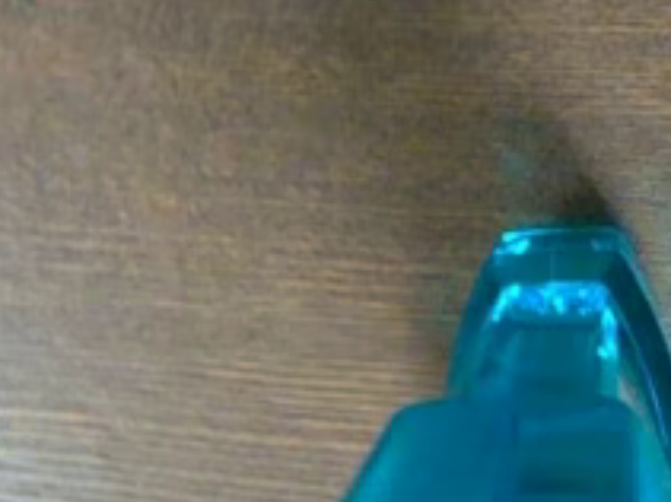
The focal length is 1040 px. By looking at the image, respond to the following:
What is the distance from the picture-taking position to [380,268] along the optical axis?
19.4cm

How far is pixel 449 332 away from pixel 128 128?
0.072 meters

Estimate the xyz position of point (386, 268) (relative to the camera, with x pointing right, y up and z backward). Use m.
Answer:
(0.010, -0.003, -0.193)

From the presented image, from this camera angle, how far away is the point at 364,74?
0.618 feet

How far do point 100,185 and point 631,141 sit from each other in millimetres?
101

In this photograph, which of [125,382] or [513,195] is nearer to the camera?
[513,195]

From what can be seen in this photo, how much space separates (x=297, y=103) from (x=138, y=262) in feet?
0.146

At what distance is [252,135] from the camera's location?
0.196 m

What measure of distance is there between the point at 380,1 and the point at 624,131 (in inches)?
1.95

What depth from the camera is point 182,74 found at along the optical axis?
0.647 feet

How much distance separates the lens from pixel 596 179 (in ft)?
0.593

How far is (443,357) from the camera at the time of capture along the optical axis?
0.194m

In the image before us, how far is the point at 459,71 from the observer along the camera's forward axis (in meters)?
0.184

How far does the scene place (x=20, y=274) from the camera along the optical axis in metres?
0.213

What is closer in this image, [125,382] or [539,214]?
[539,214]

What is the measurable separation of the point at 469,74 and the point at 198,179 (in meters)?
0.055

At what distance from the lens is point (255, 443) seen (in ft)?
0.678

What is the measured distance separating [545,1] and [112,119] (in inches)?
3.30

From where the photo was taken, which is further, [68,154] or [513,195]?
[68,154]

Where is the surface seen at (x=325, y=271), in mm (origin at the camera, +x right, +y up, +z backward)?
(-1, -4, -197)

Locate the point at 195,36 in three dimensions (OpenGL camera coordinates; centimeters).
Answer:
(-2.5, 3.9, -19.6)
